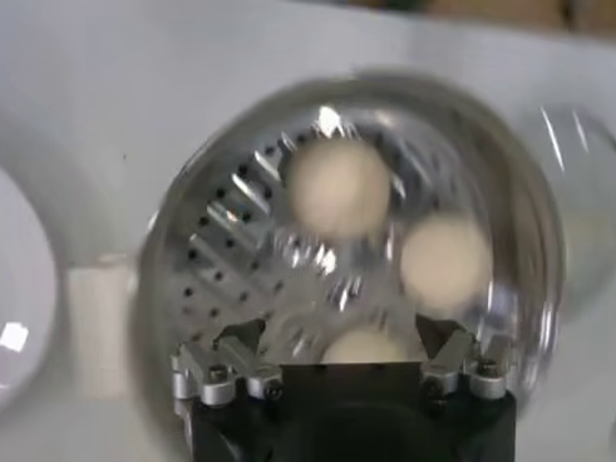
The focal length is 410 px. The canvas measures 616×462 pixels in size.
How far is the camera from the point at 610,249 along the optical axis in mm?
593

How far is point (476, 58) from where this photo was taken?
1.593 feet

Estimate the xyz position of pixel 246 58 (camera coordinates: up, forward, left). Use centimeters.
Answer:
(17.5, 42.6, 6.2)

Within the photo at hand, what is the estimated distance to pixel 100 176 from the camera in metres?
0.412

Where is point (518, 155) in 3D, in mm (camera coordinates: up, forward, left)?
(53, 279, -146)

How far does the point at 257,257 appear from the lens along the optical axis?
12.31 inches

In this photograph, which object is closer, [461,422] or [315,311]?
[461,422]

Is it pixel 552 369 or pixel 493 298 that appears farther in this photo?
pixel 552 369

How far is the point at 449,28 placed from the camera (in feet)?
1.547

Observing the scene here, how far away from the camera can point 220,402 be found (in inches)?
5.78

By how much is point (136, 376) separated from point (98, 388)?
2.6cm

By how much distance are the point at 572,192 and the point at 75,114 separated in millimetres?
611

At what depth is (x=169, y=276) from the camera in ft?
0.972

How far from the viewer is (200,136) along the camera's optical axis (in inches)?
16.83

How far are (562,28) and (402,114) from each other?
4.656 feet

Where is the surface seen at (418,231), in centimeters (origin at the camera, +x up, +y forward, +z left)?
(-0.1, 32.6, -8.8)

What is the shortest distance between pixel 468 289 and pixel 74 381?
1.319 feet

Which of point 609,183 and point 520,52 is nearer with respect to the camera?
point 520,52

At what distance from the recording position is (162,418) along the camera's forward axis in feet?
0.827

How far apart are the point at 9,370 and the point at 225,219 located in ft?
0.932

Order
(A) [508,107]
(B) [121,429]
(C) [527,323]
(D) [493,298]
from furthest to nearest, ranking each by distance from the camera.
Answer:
(A) [508,107]
(B) [121,429]
(D) [493,298]
(C) [527,323]

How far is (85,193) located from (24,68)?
0.119m

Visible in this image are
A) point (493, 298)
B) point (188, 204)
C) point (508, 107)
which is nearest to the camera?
point (188, 204)
